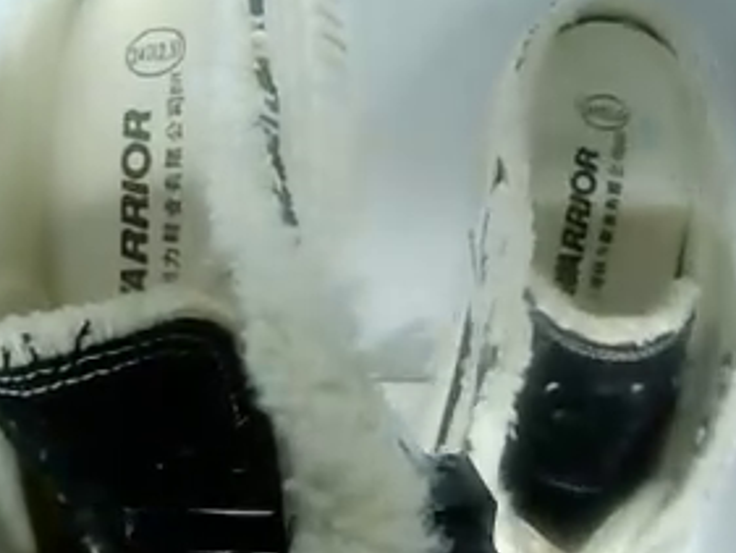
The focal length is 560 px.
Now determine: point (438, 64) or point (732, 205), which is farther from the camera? Point (438, 64)
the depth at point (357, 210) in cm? ~22.9 centimeters
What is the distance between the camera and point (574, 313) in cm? ~13.9 centimeters
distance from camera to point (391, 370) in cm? ~22.9 centimeters
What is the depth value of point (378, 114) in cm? ~22.6 centimeters
